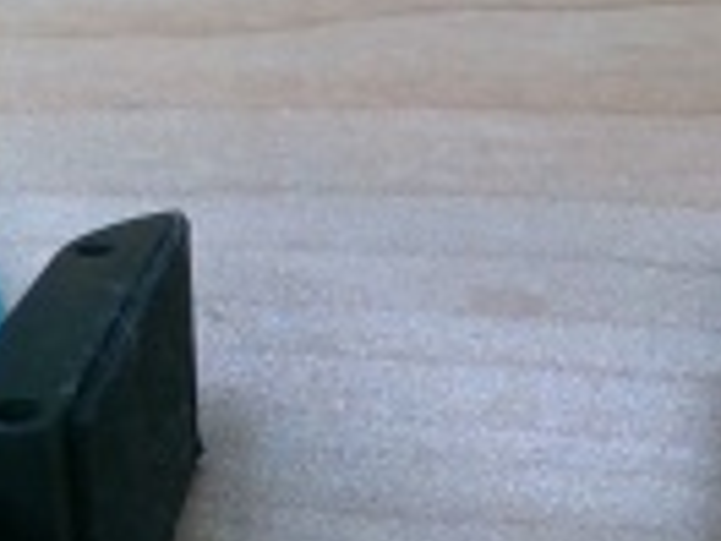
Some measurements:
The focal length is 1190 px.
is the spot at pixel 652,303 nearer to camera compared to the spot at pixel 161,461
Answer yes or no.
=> no
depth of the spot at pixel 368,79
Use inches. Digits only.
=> 5.1
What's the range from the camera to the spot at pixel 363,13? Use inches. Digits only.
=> 5.3
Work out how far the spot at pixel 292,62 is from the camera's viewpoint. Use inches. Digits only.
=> 5.1
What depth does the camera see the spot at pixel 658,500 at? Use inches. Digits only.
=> 4.2
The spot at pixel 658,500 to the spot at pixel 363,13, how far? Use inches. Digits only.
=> 2.5
